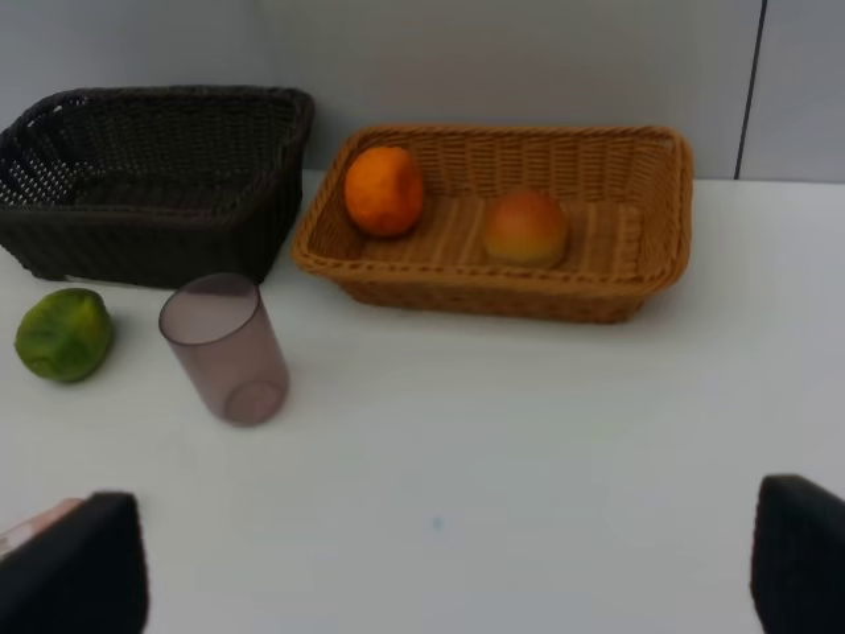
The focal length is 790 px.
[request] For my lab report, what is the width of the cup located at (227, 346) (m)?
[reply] ~0.064 m
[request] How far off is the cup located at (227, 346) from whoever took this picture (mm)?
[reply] ~517 mm
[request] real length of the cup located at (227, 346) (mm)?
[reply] ~113 mm
